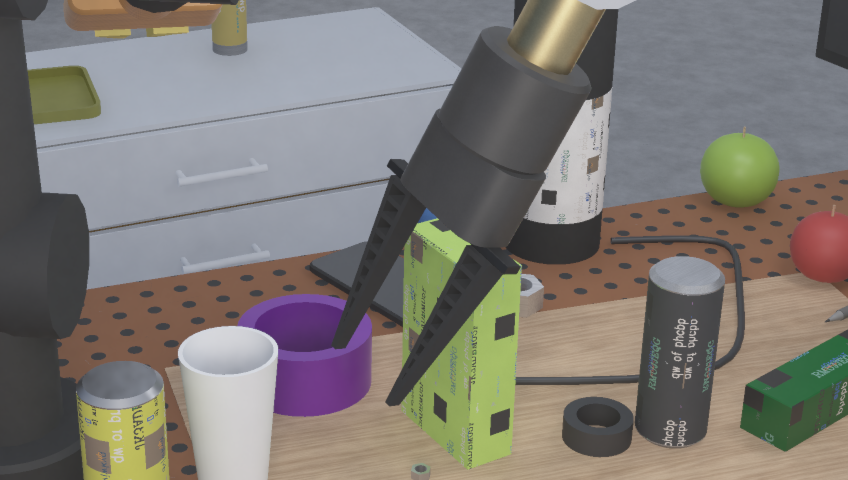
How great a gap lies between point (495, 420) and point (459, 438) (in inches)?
1.13

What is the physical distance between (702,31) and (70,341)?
334.9 cm

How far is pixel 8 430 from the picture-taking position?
109.0cm

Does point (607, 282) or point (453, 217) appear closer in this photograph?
point (453, 217)

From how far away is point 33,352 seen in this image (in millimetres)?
1075

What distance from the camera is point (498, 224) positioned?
3.029ft

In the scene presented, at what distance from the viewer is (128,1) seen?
4.086 ft

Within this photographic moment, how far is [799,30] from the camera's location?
4.429m

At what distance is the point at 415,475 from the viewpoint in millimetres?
1125

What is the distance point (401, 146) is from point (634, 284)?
887 mm

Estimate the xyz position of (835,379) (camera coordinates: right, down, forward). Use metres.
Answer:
(0.303, 0.103, 1.186)

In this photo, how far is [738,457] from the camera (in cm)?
116.2

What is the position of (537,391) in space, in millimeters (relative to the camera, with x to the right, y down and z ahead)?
(87, 116, 1236)

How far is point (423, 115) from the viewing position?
223.6 cm

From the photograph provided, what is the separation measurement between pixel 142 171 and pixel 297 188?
223mm

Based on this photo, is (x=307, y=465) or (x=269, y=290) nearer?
(x=307, y=465)

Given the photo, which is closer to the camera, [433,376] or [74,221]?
[74,221]
